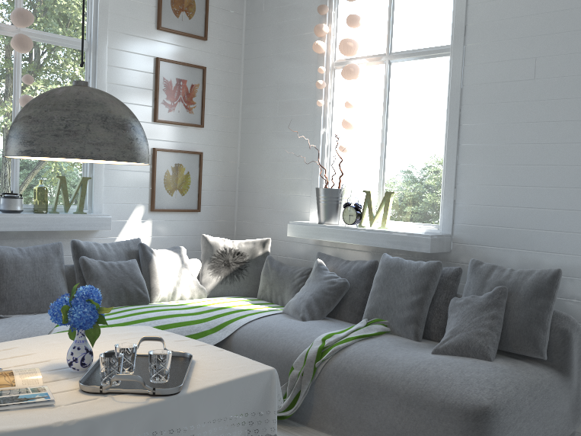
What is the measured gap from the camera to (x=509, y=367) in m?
3.98

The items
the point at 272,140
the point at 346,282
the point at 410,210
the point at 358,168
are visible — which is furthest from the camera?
the point at 272,140

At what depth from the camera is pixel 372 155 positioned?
579 centimetres

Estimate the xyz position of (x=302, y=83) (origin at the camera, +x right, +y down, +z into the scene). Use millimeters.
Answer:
(112, -1242, 6272)

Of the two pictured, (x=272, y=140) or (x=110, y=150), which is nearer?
(x=110, y=150)

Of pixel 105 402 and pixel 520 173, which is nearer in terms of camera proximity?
pixel 105 402

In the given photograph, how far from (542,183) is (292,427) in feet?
7.75

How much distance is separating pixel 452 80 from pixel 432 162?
0.65 m

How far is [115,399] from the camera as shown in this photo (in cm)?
247

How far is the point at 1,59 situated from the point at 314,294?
119 inches

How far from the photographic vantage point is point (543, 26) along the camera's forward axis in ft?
15.4

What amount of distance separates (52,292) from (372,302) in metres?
2.33

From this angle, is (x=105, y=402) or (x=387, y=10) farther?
(x=387, y=10)

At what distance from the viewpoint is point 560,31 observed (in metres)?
4.60

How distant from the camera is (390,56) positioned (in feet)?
18.5

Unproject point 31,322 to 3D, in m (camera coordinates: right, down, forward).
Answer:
(-1.71, 0.69, 4.42)

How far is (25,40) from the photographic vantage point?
16.7ft

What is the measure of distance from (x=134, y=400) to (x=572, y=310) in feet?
10.5

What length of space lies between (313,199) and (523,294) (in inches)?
93.4

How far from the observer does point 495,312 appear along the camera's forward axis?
13.8 feet

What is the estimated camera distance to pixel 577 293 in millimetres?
4507

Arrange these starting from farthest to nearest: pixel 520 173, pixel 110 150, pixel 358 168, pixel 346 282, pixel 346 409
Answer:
pixel 358 168, pixel 346 282, pixel 520 173, pixel 346 409, pixel 110 150

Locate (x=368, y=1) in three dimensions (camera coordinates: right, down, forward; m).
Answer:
(0.66, -1.85, 5.83)
